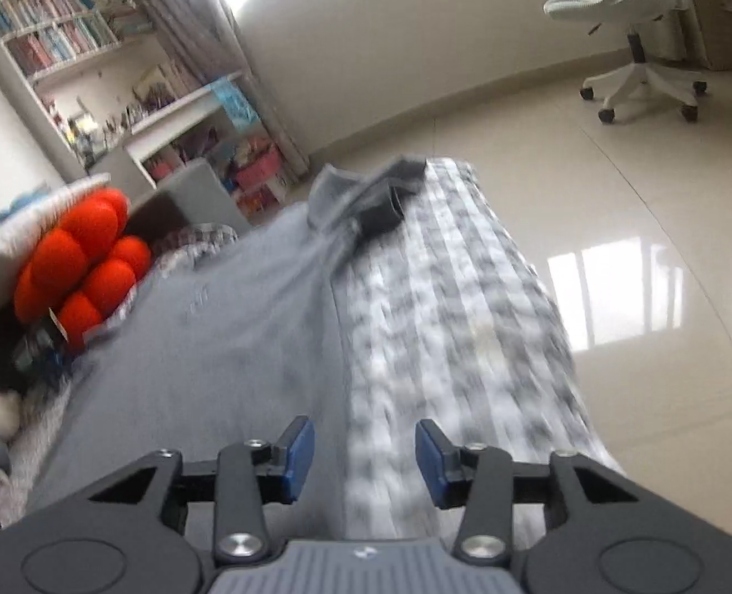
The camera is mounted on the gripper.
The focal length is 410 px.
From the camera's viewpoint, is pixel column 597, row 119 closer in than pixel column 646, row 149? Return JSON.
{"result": false}
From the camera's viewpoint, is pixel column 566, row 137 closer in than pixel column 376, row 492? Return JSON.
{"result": false}
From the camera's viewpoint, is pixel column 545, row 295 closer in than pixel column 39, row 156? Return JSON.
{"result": true}
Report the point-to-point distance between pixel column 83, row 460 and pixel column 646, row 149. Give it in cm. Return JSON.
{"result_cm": 147.4}
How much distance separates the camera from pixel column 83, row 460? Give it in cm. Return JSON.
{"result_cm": 37.3}
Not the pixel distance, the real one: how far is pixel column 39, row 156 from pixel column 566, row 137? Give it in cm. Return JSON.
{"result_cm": 196.4}
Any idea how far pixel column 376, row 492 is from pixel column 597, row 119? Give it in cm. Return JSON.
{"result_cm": 154.6}
